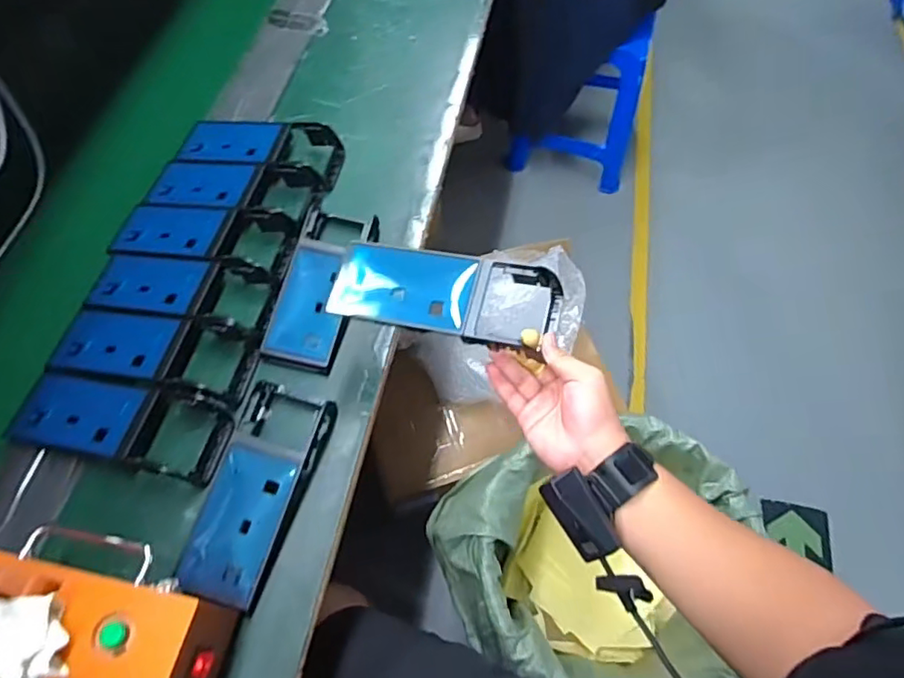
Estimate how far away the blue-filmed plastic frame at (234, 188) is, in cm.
74.5
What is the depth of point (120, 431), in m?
0.57
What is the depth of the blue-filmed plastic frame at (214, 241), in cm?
70.3
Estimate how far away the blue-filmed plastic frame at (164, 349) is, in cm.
62.4
